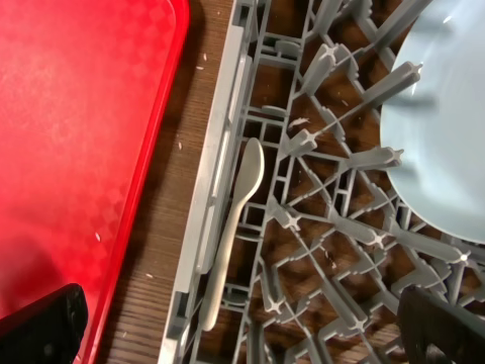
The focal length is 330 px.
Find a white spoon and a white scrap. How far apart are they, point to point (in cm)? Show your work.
White spoon: pixel (251, 171), depth ~ 26.6 cm
White scrap: pixel (300, 120), depth ~ 28.6 cm
Gap across the image ~ 6.3 cm
Depth gap = 28.6 - 26.6 = 2.0 cm
Total distance = sqrt(gap across the image**2 + depth gap**2) = sqrt(6.3**2 + 2.0**2) = 6.6 cm
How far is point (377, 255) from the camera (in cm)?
26.8
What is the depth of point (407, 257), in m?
0.285
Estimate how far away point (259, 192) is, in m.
0.281
